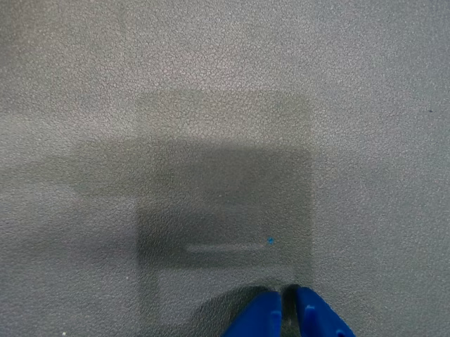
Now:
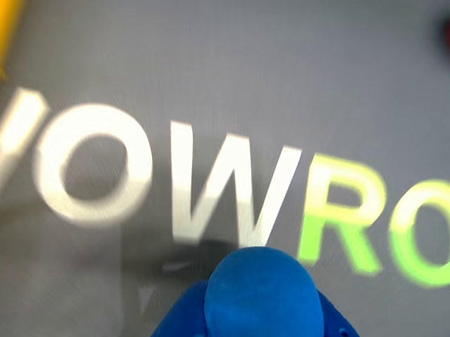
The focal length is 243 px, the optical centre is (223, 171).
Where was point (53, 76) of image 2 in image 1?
out of view
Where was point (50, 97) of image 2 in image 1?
out of view
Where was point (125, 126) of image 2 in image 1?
out of view
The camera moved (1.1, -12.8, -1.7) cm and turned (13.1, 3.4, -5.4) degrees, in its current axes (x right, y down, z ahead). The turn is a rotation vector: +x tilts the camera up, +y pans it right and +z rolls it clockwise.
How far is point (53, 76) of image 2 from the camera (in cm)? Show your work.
Same point in image 1: out of view, so can't triangulate
Estimated depth ≈ 11.4 cm
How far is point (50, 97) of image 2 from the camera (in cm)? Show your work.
Same point in image 1: out of view, so can't triangulate
Estimated depth ≈ 11.3 cm
